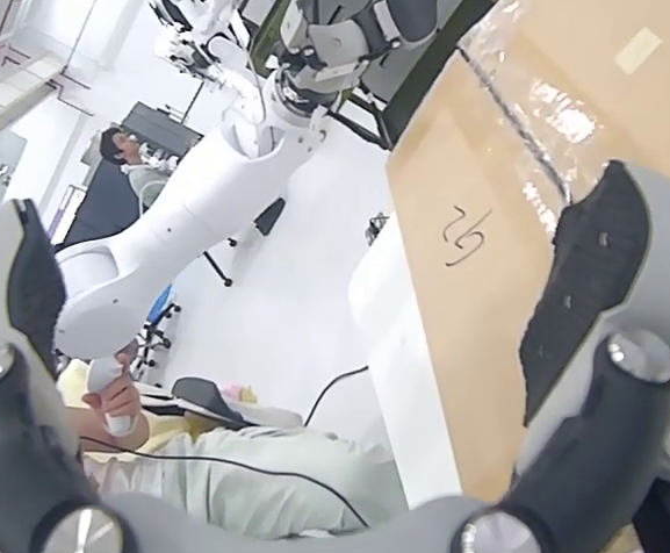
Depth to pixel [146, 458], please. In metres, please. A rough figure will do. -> 1.05 metres
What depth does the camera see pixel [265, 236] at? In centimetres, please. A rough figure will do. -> 347 centimetres
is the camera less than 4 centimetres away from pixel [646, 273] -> no
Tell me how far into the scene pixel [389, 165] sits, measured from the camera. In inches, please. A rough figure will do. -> 18 inches
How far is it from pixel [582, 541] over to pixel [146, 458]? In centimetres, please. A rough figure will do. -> 109 centimetres
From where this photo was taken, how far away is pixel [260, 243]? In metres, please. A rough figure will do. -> 3.49 metres
